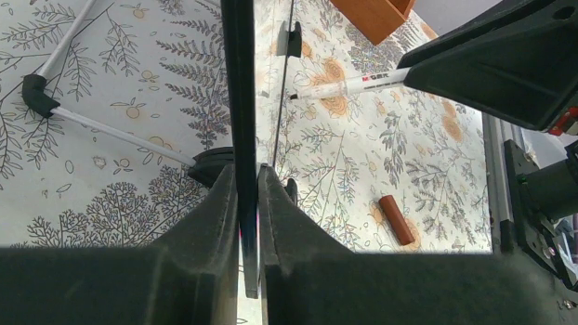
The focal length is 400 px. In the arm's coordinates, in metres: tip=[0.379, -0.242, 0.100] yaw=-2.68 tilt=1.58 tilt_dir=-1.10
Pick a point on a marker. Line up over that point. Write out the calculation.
Marker: pixel (371, 82)
Spot straight below the gripper: (157, 255)
Gap right in the picture ≈ 0.078 m
Gap up in the picture ≈ 0.089 m
Picture right, in the arm's axes = (cos(yaw), sin(yaw)) = (cos(-2.68), sin(-2.68)) = (-0.895, -0.445)
Picture up, in the arm's axes = (-sin(yaw), cos(yaw)) = (0.445, -0.895)
Move = gap right × picture right + gap up × picture up = 0.078 × (-0.895, -0.445) + 0.089 × (0.445, -0.895) = (-0.030, -0.114) m
Target = tip + move = (0.379, -0.242) + (-0.030, -0.114) = (0.349, -0.356) m
Distance to move = √((-0.030)² + (-0.114)²) = 0.118 m
Lined up already (within 0.02 m)? 0.118 ≥ 0.02, so no
